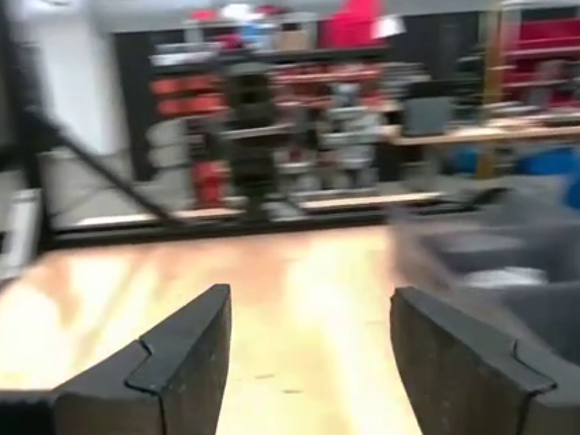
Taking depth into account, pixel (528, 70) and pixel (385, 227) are 372 centimetres apart.
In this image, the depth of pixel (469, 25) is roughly 429 centimetres.
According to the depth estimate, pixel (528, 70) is 376 centimetres from the camera.
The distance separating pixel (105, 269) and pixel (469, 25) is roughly 456 centimetres.
